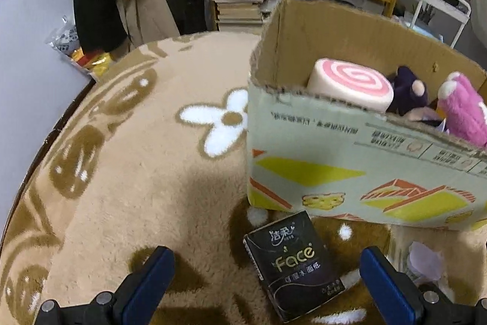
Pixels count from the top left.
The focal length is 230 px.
[request] how far away is the box near (364, 178) from the camera in this shot
Use cm.
[reply] It's roughly 12 centimetres from the lens.
[request] Would a 2 centimetres slot accommodate the tissue pack near (294, 271) widthwise?
[reply] no
[request] Which sits closer to the camera, the rug near (139, 171) or the tissue pack near (294, 271), in this frame?
[reply] The tissue pack is nearer.
